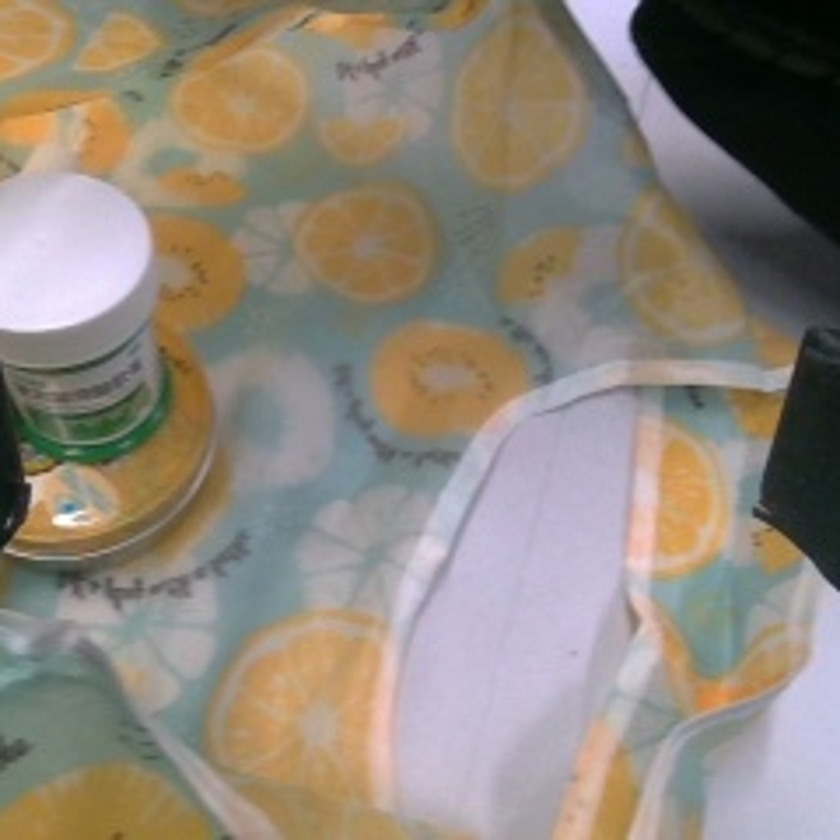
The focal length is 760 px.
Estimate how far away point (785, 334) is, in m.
0.266
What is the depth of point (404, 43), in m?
0.255
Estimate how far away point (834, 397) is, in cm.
7.3
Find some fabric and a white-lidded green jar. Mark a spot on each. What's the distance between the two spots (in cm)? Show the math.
Fabric: pixel (439, 271), depth: about 25.3 cm
White-lidded green jar: pixel (43, 253), depth: about 14.7 cm
Difference in the image plane: about 9.2 cm
Depth difference = 25.3 - 14.7 = 10.6 cm
Straight-line distance = sqrt(difference in the image plane^2 + depth difference^2) = sqrt(9.2^2 + 10.6^2) = 14.0 cm
